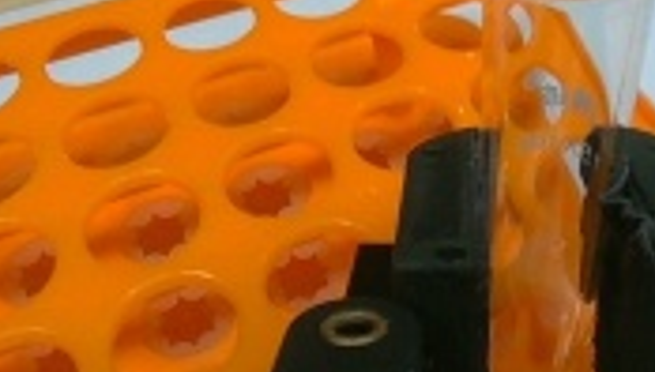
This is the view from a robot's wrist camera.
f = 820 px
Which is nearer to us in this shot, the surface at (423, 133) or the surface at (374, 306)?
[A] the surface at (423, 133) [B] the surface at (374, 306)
[B] the surface at (374, 306)
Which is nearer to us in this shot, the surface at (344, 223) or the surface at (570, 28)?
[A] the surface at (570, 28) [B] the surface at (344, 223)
[A] the surface at (570, 28)
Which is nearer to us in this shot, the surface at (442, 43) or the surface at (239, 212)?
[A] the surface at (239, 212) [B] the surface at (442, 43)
[A] the surface at (239, 212)
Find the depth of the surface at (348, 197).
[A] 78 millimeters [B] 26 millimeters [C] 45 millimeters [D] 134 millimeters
[D] 134 millimeters
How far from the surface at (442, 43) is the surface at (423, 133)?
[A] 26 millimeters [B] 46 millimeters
[A] 26 millimeters
